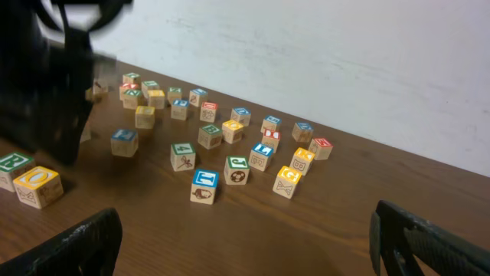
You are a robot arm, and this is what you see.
From the camera's view, which way, left or right, would the yellow-faced cube seen at (38,184) need to slide to meet the gripper?
Answer:
Right
Suppose the yellow-faced cube seen at (38,184) gets nudged to the right in the picture; would it end up more centred?
Answer:
Yes
